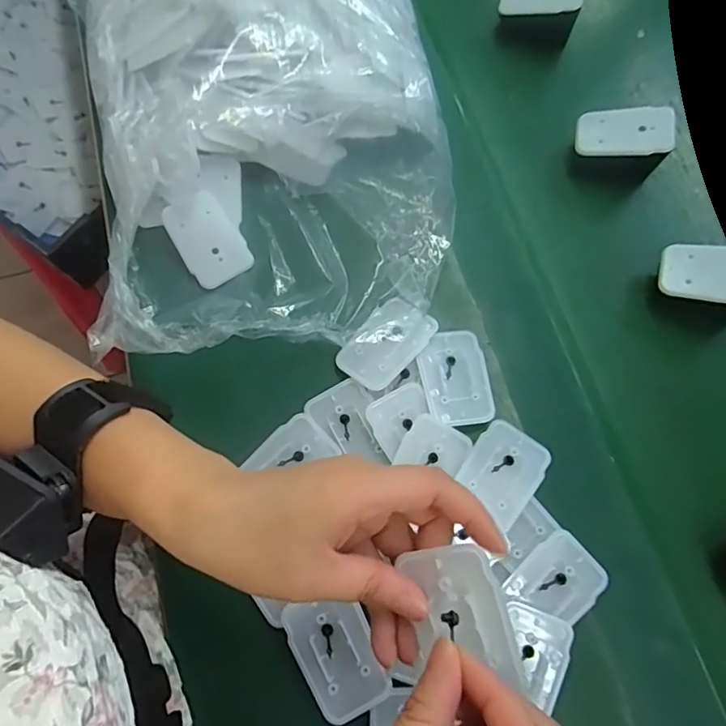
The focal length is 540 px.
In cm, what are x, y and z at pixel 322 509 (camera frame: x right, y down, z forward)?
(-1.6, 5.9, 21.5)

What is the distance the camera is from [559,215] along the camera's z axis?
0.43 m

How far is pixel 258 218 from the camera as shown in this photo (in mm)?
405

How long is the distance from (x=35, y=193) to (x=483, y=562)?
710 millimetres

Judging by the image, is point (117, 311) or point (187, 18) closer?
point (117, 311)

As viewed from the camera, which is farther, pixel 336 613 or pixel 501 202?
pixel 501 202

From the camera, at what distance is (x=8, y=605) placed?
17.4 cm

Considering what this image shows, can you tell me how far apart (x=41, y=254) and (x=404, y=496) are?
0.55 m

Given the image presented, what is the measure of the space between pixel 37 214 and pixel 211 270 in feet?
1.39

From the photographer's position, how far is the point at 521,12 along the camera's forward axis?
45.0cm

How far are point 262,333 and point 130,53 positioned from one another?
259mm

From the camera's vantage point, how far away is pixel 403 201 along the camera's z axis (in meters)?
0.41

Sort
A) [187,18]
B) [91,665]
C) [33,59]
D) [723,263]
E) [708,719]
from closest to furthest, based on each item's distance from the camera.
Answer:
[91,665]
[708,719]
[723,263]
[187,18]
[33,59]

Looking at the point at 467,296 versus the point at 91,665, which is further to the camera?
the point at 467,296

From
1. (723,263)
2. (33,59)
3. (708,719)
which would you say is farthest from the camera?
(33,59)

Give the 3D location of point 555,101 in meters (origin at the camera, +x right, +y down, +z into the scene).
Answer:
(0.164, -0.222, 0.455)

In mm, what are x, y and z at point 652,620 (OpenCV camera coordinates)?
(171, 152, 316)

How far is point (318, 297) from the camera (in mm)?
372

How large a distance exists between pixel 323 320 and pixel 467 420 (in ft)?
0.38

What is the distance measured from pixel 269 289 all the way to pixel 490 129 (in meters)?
0.23

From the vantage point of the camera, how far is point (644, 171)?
0.42 m

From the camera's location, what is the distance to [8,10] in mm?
779

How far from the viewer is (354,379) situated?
0.36 meters
